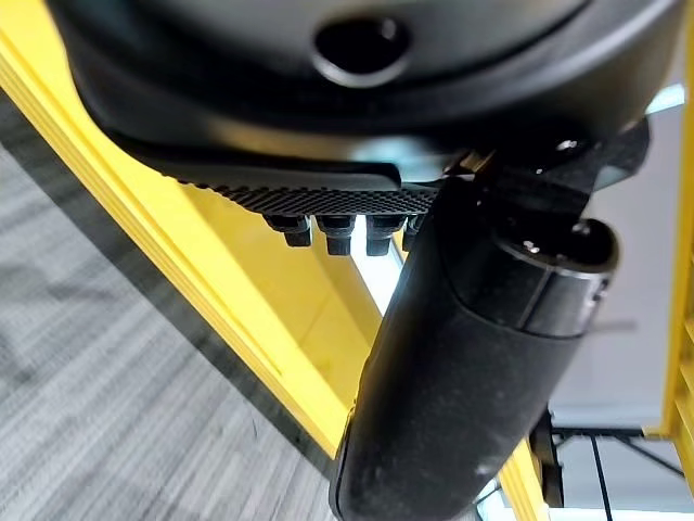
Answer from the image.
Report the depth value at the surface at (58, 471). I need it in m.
Approx. 0.497 m
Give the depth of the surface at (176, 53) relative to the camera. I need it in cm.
Approx. 4.1 cm
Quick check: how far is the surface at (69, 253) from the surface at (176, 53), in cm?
Approx. 68.9 cm
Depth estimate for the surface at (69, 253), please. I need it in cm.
Approx. 55.1 cm
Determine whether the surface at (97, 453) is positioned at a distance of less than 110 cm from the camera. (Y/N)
Y
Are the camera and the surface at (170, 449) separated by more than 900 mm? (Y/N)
N
